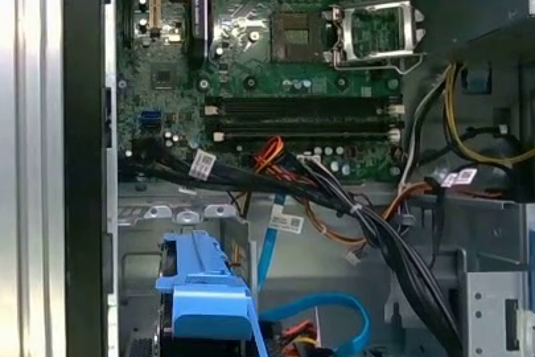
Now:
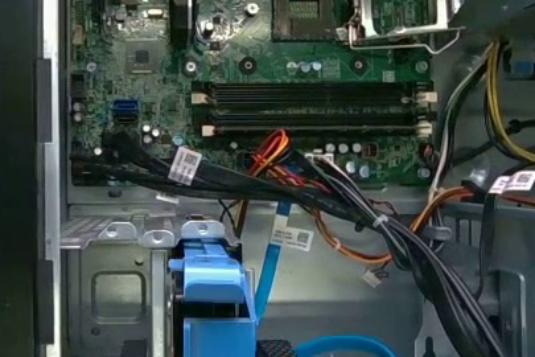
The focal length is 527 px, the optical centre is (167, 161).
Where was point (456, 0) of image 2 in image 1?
[419, 31]
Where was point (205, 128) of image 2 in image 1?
[216, 135]
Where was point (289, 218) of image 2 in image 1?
[284, 207]
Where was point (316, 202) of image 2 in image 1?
[305, 194]
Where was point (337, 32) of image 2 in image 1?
[324, 55]
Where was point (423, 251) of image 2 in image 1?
[389, 232]
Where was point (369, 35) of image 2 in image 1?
[350, 58]
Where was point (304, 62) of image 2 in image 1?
[297, 80]
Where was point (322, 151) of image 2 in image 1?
[311, 153]
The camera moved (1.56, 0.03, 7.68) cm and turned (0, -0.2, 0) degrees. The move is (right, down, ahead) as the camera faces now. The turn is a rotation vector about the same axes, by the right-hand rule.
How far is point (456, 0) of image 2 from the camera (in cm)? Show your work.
Same point in image 1: (419, 31)
Lens distortion: small
Without the rotation = (419, 31) rotated by (0, 0.2, 0) degrees = (421, 31)
Parallax in x = 421 - 456 = -35 px
Pixels from centre = 421 - 167 = 254 px
Depth = (focal length × move right - pixels from centre × move ahead) / parallax = (527 × 1.56 - 254 × 7.68) / (-35) = (822.12 - 1950.72) / (-35) = -1128.6 / (-35) = 32.2 cm
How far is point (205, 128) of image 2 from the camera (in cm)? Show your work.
Same point in image 1: (216, 135)
Lens distortion: small
Without the rotation = (216, 135) rotated by (0, 0.2, 0) degrees = (218, 135)
Parallax in x = 218 - 205 = 13 px
Pixels from centre = 218 - 167 = 51 px
Depth = (focal length × move right - pixels from centre × move ahead) / parallax = (527 × 1.56 - 51 × 7.68) / 13 = (822.12 - 391.68) / 13 = 430.44 / 13 = 33.1 cm
